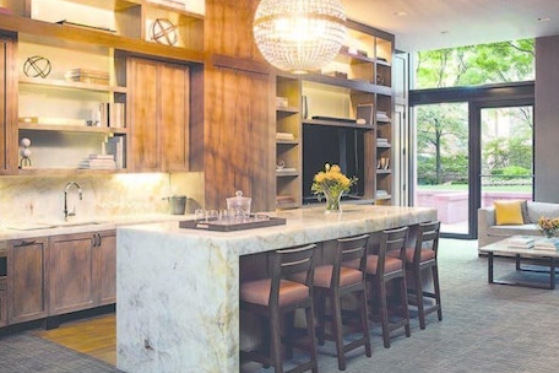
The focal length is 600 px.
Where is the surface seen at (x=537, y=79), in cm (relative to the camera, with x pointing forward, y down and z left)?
(931, -171, -413)

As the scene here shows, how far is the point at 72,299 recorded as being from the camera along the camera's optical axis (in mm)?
5181

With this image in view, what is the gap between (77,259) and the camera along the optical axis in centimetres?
520

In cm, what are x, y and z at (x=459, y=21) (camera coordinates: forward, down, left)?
(815, -230, -250)

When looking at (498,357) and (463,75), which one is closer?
(498,357)

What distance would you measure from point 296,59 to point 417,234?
1.77 metres

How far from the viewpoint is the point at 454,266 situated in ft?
25.9

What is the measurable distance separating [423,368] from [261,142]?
11.5 feet

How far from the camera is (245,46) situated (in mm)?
6617

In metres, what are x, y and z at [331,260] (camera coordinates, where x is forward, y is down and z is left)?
(4.67, 0.58, -0.41)

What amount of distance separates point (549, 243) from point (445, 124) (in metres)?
4.40

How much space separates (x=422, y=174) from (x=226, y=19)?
5.67 m

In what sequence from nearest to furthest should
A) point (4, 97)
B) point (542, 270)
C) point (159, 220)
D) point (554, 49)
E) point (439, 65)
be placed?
1. point (4, 97)
2. point (159, 220)
3. point (542, 270)
4. point (554, 49)
5. point (439, 65)

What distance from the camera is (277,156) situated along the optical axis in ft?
24.6

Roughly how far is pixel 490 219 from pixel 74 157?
5.65 m

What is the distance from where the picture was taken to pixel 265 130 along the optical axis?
686cm

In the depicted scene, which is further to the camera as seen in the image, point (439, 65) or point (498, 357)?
point (439, 65)

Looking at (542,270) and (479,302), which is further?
(542,270)

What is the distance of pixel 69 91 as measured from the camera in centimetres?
564

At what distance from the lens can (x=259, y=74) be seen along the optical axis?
677 cm

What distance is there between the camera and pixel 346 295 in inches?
179

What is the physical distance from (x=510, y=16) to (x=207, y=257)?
623 centimetres

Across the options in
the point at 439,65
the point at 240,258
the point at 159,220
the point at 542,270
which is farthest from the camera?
the point at 439,65
